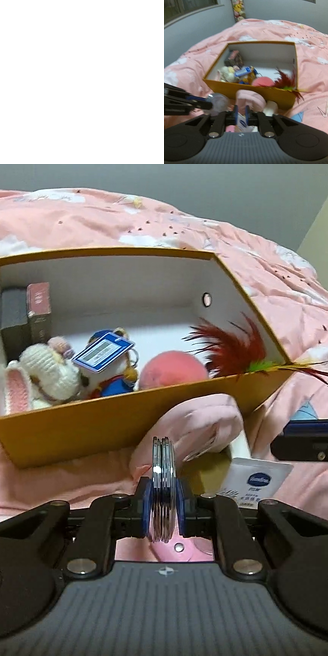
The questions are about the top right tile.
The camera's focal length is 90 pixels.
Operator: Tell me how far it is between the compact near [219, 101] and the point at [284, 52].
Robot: 31.1 centimetres
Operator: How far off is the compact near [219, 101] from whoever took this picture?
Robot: 22.0 centimetres
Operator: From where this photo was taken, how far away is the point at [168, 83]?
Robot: 30.7 centimetres
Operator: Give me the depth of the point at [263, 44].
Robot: 36.0 centimetres
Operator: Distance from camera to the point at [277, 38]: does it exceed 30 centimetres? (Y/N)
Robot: Y
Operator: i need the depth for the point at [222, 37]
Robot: 67.1 centimetres
